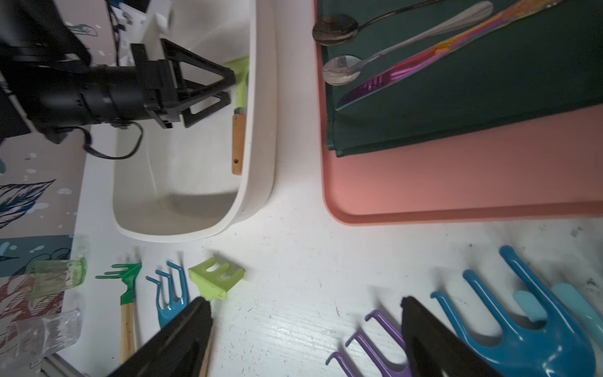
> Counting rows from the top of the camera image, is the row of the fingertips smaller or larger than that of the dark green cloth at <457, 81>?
larger
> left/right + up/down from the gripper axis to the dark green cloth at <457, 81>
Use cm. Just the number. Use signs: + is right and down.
14.3, -8.1
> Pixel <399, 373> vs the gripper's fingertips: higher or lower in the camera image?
lower
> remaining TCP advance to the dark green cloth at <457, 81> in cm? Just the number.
15.6
